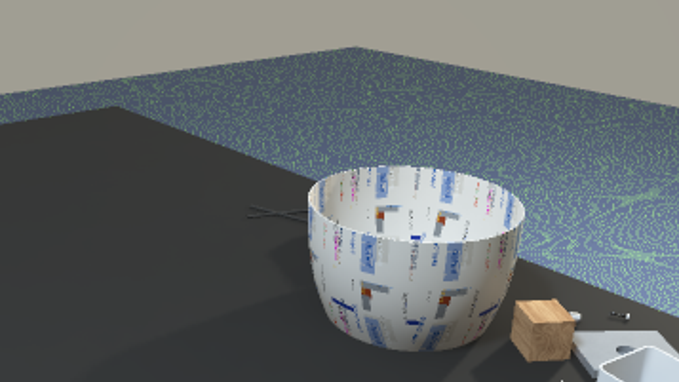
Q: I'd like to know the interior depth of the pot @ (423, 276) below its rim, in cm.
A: 13
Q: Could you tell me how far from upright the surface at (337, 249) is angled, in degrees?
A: 2
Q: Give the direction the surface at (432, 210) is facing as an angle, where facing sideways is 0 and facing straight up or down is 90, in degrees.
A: 5
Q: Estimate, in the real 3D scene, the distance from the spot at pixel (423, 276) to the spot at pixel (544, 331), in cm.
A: 15
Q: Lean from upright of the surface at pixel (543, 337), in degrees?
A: 0
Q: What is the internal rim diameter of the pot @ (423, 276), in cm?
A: 24
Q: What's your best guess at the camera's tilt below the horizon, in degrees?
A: 20
